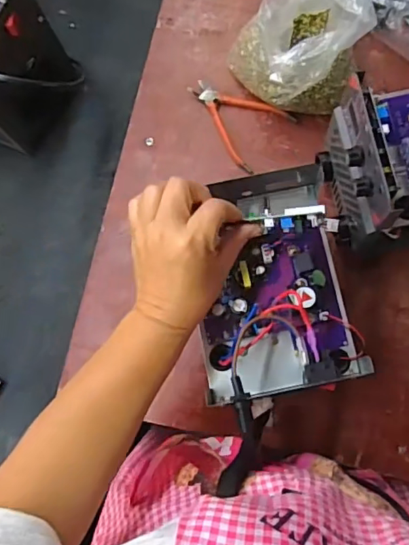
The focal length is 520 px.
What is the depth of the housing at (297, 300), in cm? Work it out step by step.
Opposite edges: (243, 176), (293, 391)
Physical size parallel to the image plane ≈ 21.5 cm
Size in the image = √((293 - 243)² + (391 - 176)²) = 221 px
Distance from the camera = focal length × physical size / size in the image = 520 × 21.5 / 221 = 50.6 cm
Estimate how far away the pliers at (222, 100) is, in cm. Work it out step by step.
Opposite edges: (189, 89), (296, 120)
Physical size parallel to the image plane ≈ 15.2 cm
Size in the image = √((296 - 189)² + (120 - 89)²) = 111 px
Distance from the camera = focal length × physical size / size in the image = 520 × 15.2 / 111 = 71.2 cm
